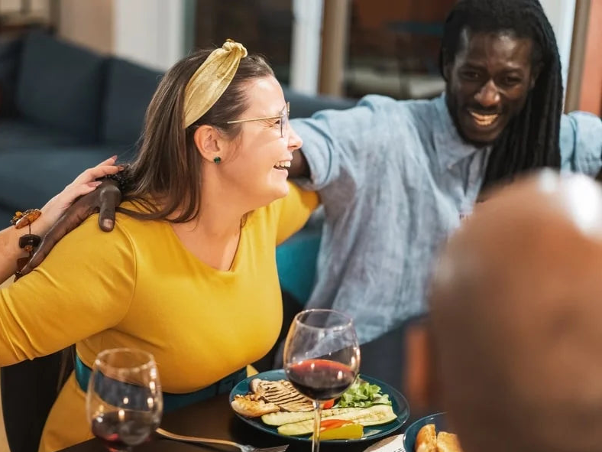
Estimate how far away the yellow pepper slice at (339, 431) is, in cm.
219.1
